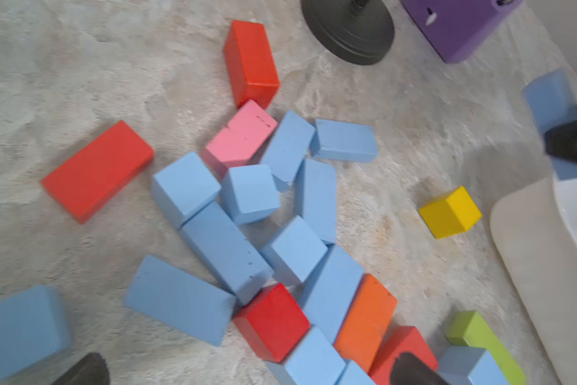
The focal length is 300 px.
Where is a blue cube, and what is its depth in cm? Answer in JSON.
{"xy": [184, 188], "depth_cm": 17.3}
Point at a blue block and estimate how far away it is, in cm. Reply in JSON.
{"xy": [18, 329], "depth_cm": 12.7}
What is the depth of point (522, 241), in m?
0.260
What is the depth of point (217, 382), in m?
0.170
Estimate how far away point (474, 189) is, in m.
0.305
